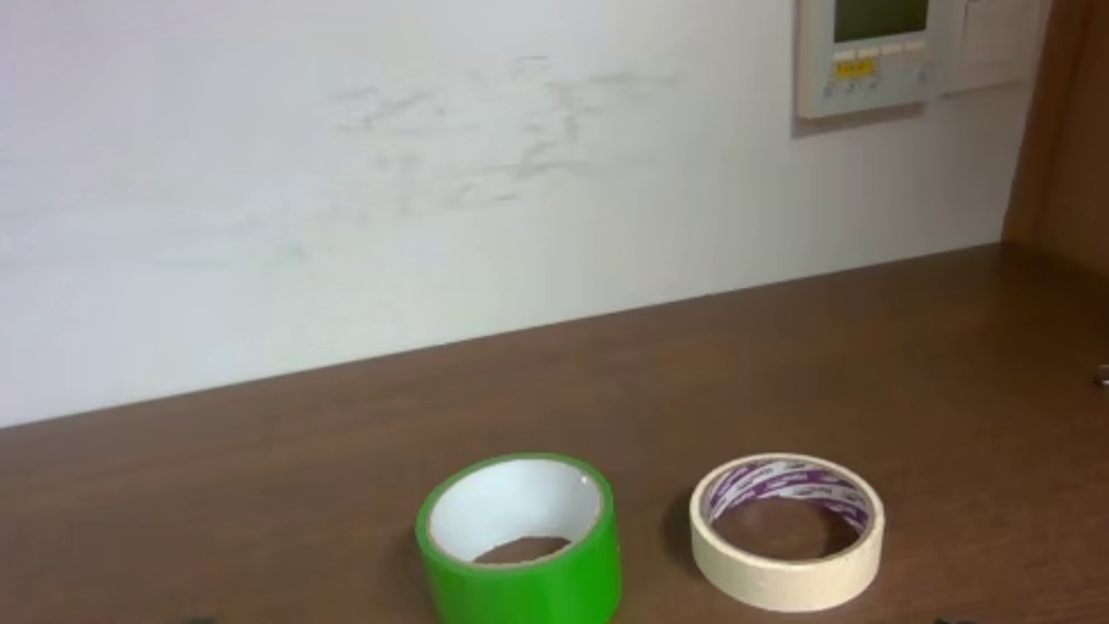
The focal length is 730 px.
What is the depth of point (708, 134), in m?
0.597
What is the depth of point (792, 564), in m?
0.319
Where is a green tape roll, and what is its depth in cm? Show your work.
Pixel: (521, 611)
Edges: (426, 569), (616, 545)
Size in pixels = sqrt((616 - 426)^2 + (569 - 545)^2) = 192 px
True size: about 8.2 cm
Distance = focal length * true size / size in pixels = 730 * 8.2 / 192 = 31.2 cm
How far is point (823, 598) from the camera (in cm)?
32.3
